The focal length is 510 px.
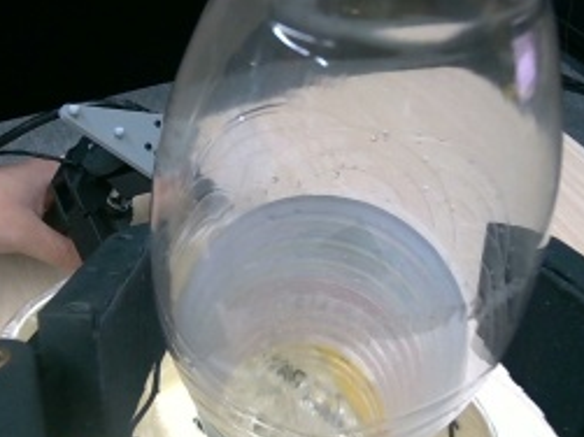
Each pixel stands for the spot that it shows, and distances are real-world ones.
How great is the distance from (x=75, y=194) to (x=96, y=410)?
0.279 m

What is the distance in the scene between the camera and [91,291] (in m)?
0.072

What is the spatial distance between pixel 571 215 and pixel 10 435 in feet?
1.596

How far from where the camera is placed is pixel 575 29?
5.416ft

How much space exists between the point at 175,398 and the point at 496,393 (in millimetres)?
216

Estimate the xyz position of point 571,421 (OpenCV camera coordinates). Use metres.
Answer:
(0.042, 0.031, 0.077)

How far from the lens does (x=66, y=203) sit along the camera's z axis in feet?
1.074

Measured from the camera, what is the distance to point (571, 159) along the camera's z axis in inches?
19.48

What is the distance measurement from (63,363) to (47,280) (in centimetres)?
35.7

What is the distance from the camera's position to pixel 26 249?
33.5 cm

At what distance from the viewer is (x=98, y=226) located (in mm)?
322

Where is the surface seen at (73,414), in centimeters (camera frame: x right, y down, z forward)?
(-3.0, 2.7, 6.9)

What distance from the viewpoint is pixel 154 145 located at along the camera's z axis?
1.006 ft

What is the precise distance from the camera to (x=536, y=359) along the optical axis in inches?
3.34

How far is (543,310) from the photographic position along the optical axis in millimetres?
83

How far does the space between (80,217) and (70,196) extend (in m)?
0.016

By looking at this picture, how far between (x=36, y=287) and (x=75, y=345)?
0.359m

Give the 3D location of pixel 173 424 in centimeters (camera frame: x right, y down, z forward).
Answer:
(-7.5, 13.0, 31.7)
